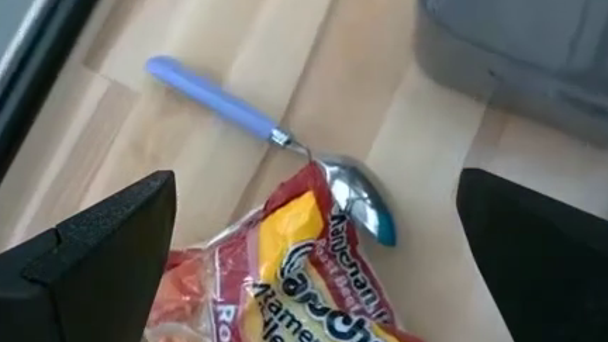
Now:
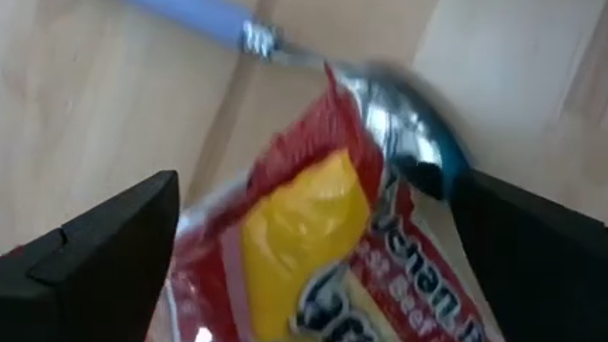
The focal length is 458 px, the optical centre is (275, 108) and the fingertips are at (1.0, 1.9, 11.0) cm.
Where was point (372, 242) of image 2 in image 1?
[329, 255]
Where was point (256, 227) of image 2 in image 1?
[265, 228]
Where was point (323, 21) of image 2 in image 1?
[317, 131]
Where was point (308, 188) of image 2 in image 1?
[291, 209]
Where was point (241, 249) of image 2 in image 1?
[257, 239]
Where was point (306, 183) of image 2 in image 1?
[291, 207]
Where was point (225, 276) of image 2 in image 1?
[247, 250]
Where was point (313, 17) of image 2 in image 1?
[312, 128]
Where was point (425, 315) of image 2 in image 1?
[355, 301]
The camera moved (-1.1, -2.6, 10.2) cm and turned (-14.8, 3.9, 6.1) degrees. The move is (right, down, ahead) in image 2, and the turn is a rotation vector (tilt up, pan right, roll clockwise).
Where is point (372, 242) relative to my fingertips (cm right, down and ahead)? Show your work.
Same point in image 1: (329, 255)
Lens distortion: small
With the camera's turn undone = (329, 255) rotated by (14.8, -3.9, -6.1) degrees = (304, 127)
Parallax in y = 127 - 242 = -115 px
Pixels from centre = 127 - 108 = 19 px
Depth = (focal length × move down - pixels from centre × move ahead) / parallax = (458 × (-2.6) - 19 × 10.2) / (-115) = (-1190.8 - 193.8) / (-115) = -1384.6 / (-115) = 12.0 cm
Right of the camera = (x - centre x) × depth / focal length = (372 - 275) × 12.0 / 458 = 2.5 cm
Down from the camera = (y - centre y) × depth / focal length = (242 - 108) × 12.0 / 458 = 3.5 cm
Offset = (right, down, depth) - fingertips = (2.5, 3.5, 12.0) - (1.0, 1.9, 11.0) = (1.5, 1.6, 1.0) cm
Between the fingers? no
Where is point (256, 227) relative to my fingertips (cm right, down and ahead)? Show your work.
Same point in image 1: (265, 228)
Lens distortion: small
With the camera's turn undone = (265, 228) rotated by (14.8, -3.9, -6.1) degrees = (241, 109)
Parallax in y = 109 - 227 = -118 px
Pixels from centre = 109 - 108 = 1 px
Depth = (focal length × move down - pixels from centre × move ahead) / parallax = (458 × (-2.6) - 1 × 10.2) / (-118) = (-1190.8 - 10.2) / (-118) = -1201 / (-118) = 10.2 cm
Right of the camera = (x - centre x) × depth / focal length = (256 - 275) × 10.2 / 458 = -0.4 cm
Down from the camera = (y - centre y) × depth / focal length = (227 - 108) × 10.2 / 458 = 2.7 cm
Offset = (right, down, depth) - fingertips = (-0.4, 2.7, 10.2) - (1.0, 1.9, 11.0) = (-1.4, 0.8, -0.8) cm
Between the fingers? yes
